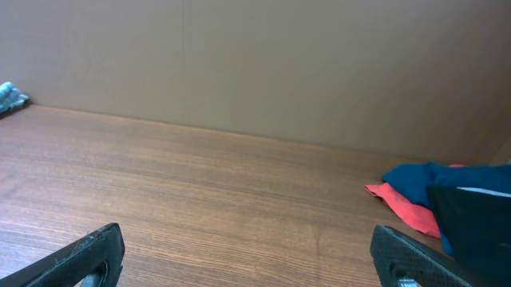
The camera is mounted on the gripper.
If the blue garment at <412, 176> were pushed directly toward the centre of the photo, which way would it move in the image, right or left?
A) right
B) left
-> B) left
For someone behind the camera facing the same way, is the blue garment at <412, 176> on their right-hand side?
A) yes
B) no
-> A) yes
